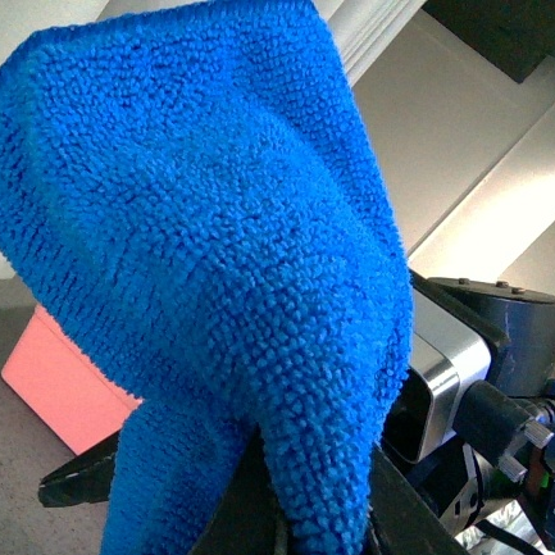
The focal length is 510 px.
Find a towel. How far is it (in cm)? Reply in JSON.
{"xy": [172, 176], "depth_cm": 9.2}
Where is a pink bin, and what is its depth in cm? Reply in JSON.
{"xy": [46, 371], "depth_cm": 54.7}
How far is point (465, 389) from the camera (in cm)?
17.7
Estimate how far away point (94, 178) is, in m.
0.09
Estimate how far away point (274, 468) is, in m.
0.07
